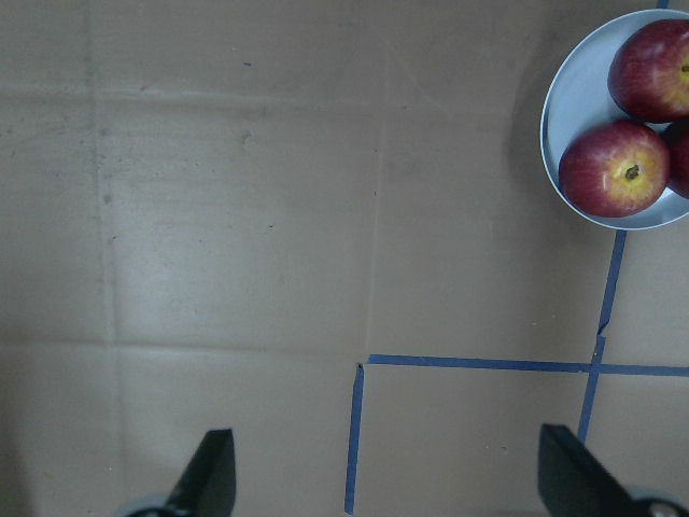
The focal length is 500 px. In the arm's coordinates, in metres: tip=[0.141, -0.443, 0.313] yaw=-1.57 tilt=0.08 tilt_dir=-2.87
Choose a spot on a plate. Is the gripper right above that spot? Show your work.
Plate: pixel (579, 102)
Where the gripper would land: (354, 261)
Gap right in the image ≈ 0.196 m
Gap up in the image ≈ 0.138 m
Image right, in the arm's axes = (cos(yaw), sin(yaw)) = (cos(-1.57), sin(-1.57)) = (0.001, -1.000)
Image up, in the arm's axes = (-sin(yaw), cos(yaw)) = (1.000, 0.001)
Move = gap right · image right + gap up · image up = 0.196 · (0.001, -1.000) + 0.138 · (1.000, 0.001) = (0.138, -0.196) m
Goal = tip + move = (0.141, -0.443) + (0.138, -0.196) = (0.279, -0.639) m
Length of the move = √(0.138² + (-0.196)²) = 0.240 m
Lined up (within 0.02 m)? 0.240 ≥ 0.02, so no
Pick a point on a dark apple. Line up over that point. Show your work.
Dark apple: pixel (616, 166)
Where the gripper would land: (354, 261)
Gap right in the image ≈ 0.200 m
Gap up in the image ≈ 0.084 m
Image right, in the arm's axes = (cos(yaw), sin(yaw)) = (cos(-1.57), sin(-1.57)) = (0.001, -1.000)
Image up, in the arm's axes = (-sin(yaw), cos(yaw)) = (1.000, 0.001)
Move = gap right · image right + gap up · image up = 0.200 · (0.001, -1.000) + 0.084 · (1.000, 0.001) = (0.084, -0.200) m
Goal = tip + move = (0.141, -0.443) + (0.084, -0.200) = (0.225, -0.643) m
Length of the move = √(0.084² + (-0.200)²) = 0.217 m
Already lined up (within 0.02 m)? 0.217 ≥ 0.02, so no
